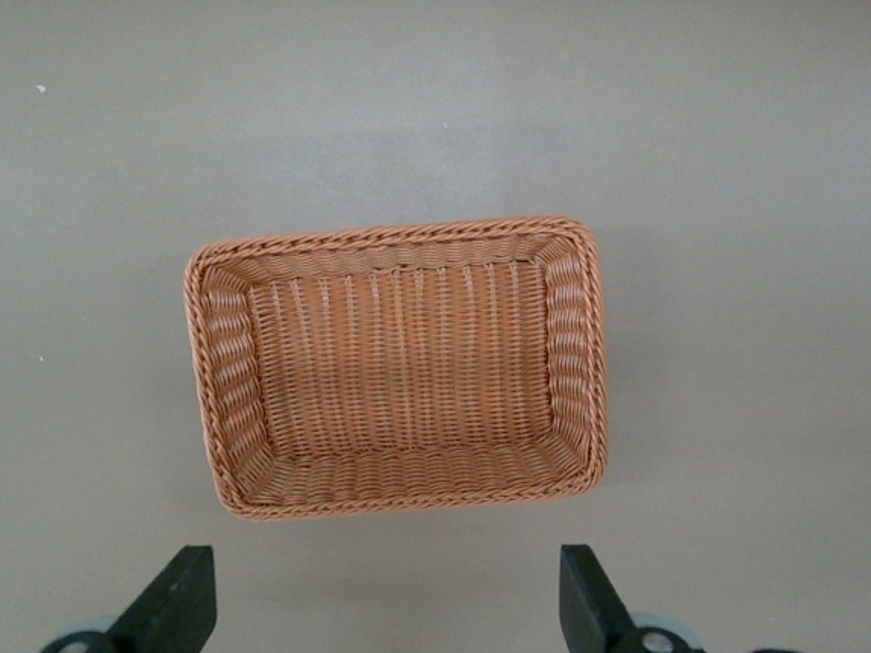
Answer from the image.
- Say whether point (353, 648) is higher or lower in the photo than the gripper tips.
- In the photo, point (353, 648) appears lower than the gripper tips.
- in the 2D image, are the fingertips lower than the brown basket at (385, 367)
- Yes.
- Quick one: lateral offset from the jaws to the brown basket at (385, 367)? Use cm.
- Centering the tool tip on the brown basket at (385, 367) calls for a sideways translation of 2.8 cm to the left.
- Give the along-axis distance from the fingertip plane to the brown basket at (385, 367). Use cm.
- The approach-axis offset between the TCP and the brown basket at (385, 367) is 38.7 cm.
